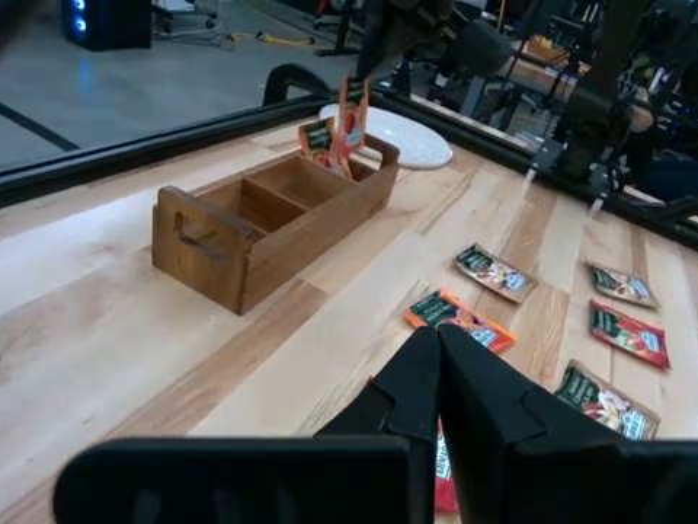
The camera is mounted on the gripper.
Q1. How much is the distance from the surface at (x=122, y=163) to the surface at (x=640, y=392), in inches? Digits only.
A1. 18.8

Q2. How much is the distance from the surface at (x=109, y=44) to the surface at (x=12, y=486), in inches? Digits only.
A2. 141.3

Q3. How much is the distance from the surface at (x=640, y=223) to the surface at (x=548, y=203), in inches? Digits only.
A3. 6.1

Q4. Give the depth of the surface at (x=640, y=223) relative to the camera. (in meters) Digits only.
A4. 0.659

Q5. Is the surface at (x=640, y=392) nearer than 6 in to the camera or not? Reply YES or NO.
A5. NO

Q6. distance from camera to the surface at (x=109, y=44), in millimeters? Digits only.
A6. 3176

